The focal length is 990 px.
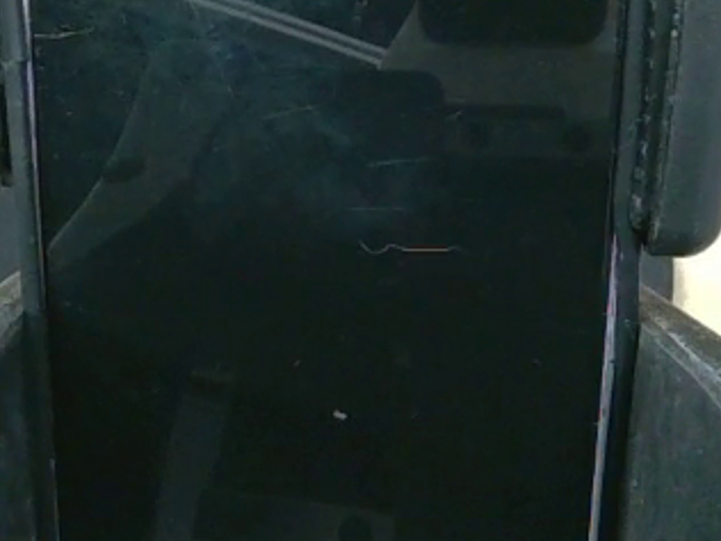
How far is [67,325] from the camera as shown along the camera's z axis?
4.57 inches

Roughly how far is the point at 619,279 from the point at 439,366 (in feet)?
0.074

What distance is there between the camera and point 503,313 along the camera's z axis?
0.113 m

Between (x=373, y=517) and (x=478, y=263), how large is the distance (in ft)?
0.113

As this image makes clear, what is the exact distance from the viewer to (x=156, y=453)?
0.121 meters

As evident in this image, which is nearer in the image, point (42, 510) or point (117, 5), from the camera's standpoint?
point (117, 5)

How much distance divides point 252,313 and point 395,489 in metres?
0.028

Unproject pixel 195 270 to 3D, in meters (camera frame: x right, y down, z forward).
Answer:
(-0.019, 0.000, 0.113)

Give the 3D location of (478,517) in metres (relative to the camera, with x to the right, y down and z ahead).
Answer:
(0.014, 0.029, 0.122)

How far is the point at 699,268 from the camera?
0.322 m

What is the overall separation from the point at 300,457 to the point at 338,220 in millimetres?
30

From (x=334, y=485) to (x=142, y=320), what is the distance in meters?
0.030

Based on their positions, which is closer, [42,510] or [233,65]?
[233,65]

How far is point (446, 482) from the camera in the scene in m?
0.120

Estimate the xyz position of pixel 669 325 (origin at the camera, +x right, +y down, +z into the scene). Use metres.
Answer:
(0.036, 0.006, 0.119)

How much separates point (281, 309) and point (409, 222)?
0.018 m

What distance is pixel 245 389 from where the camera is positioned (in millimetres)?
118

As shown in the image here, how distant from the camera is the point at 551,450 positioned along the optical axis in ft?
0.389

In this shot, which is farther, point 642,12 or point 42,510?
point 42,510

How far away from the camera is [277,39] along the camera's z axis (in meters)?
0.104

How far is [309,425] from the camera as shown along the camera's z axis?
0.119m
